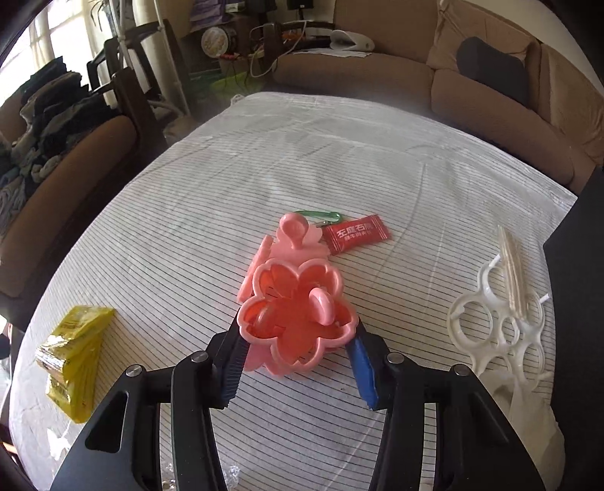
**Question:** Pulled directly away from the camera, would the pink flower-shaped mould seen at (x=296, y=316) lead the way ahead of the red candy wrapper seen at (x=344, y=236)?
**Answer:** No.

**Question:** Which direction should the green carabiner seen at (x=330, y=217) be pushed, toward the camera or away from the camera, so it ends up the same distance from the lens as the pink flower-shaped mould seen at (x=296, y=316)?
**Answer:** Toward the camera.

